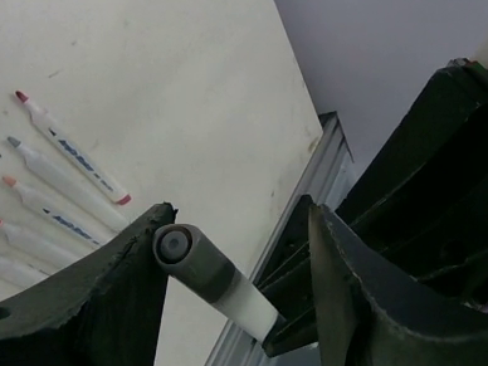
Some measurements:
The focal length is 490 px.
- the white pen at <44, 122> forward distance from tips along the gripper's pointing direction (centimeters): 13.4
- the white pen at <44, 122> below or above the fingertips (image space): above
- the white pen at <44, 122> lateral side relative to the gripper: left
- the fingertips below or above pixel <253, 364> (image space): above
